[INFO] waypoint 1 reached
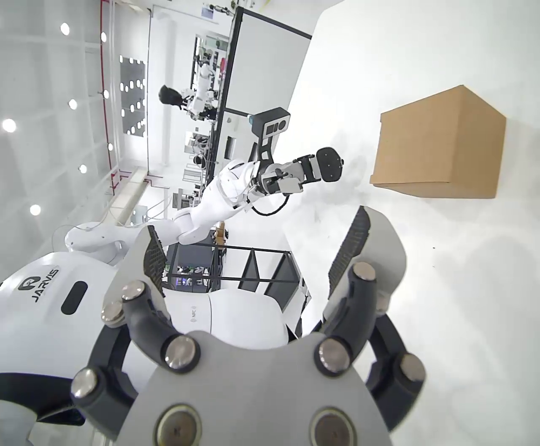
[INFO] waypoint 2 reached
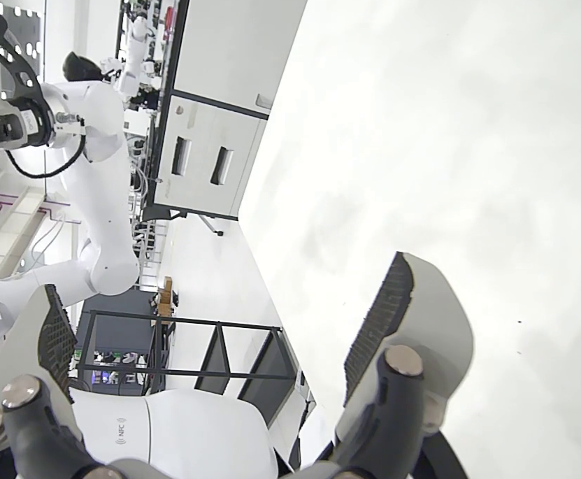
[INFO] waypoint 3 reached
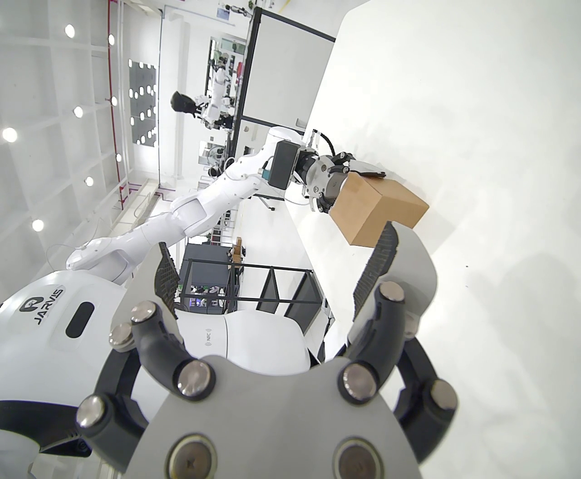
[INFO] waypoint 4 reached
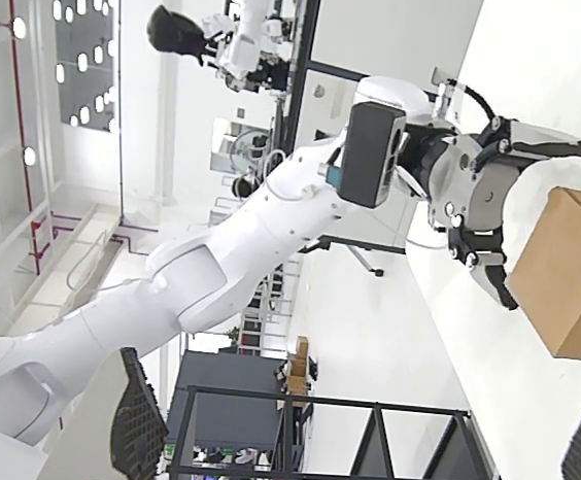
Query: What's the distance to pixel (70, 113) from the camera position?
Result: About 715.4 centimetres.
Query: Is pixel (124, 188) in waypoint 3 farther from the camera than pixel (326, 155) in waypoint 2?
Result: Yes.
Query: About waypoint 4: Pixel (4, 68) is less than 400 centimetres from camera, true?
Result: No.
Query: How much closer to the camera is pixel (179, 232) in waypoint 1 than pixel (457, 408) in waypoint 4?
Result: 131.2 centimetres.
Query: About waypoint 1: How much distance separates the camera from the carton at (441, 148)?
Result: About 15.5 centimetres.
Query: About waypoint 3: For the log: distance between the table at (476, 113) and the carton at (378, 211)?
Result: About 15.9 centimetres.
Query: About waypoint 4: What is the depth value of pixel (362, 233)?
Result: About 116.3 centimetres.
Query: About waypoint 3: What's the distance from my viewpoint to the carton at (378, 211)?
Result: About 27.2 centimetres.
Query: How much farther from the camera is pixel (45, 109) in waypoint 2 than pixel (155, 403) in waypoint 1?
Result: 31.9 centimetres.
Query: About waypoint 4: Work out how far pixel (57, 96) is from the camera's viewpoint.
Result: About 707.2 centimetres.
